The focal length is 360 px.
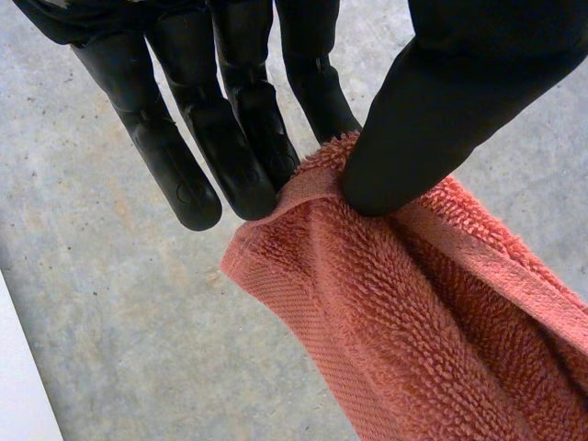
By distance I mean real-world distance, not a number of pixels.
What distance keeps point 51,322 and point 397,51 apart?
0.836m

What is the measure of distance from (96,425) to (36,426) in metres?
0.083

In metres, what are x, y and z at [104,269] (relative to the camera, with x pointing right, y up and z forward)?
(-0.336, -0.081, 0.632)

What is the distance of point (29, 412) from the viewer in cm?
55.5

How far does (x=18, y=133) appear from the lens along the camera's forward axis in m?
0.654

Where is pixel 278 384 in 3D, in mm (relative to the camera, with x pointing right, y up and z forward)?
(-28, -282, 628)

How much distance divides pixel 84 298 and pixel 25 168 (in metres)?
0.261

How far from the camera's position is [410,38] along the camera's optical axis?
762mm

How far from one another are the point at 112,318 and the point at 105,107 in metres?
0.391

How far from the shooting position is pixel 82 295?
2.041ft

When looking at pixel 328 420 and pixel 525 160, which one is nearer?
pixel 328 420

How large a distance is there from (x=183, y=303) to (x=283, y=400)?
0.797 feet

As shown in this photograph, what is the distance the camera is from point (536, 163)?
74.2cm

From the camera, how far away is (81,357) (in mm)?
607

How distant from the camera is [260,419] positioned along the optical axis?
617 mm

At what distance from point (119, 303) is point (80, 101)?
1.266ft

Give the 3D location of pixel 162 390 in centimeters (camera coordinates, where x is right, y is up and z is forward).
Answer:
(-22.6, -28.4, 61.0)

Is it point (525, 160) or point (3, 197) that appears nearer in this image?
point (3, 197)

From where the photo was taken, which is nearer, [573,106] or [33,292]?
[33,292]

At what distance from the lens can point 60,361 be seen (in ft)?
1.978

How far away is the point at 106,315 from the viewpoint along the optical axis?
0.620 m
